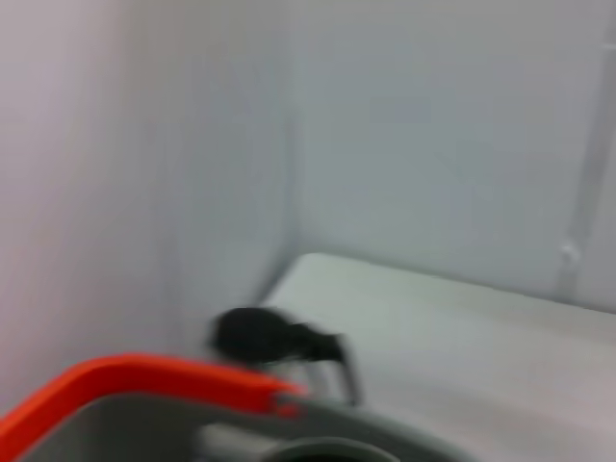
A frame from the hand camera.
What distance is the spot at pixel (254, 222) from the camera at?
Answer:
28.6 inches.
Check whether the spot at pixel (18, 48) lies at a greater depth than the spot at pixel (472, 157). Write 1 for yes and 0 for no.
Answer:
0
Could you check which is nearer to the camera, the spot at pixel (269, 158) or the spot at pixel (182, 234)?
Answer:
the spot at pixel (182, 234)
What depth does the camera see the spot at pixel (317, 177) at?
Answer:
It's about 33.4 inches away.
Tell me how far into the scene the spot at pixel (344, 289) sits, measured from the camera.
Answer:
31.1 inches, roughly.
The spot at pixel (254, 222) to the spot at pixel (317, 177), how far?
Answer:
approx 6.4 inches
